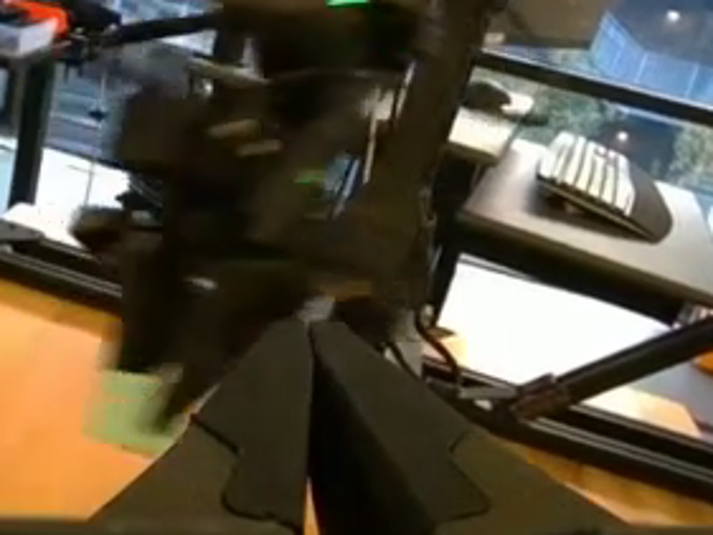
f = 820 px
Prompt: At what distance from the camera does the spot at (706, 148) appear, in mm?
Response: 3584

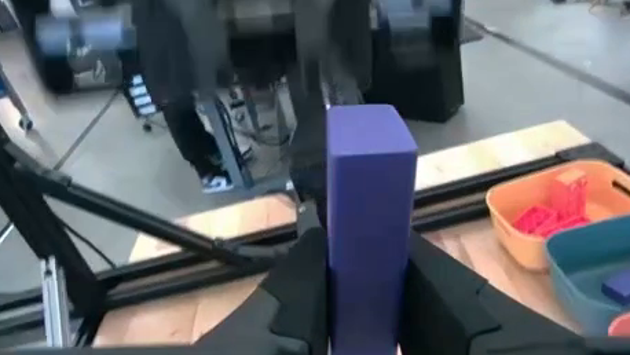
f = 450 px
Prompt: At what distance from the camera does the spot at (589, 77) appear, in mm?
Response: 2629

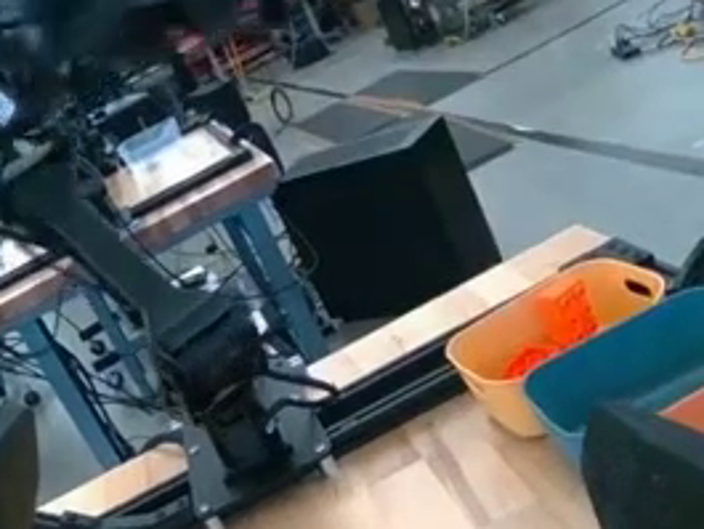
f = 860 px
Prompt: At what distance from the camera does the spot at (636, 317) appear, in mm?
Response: 616

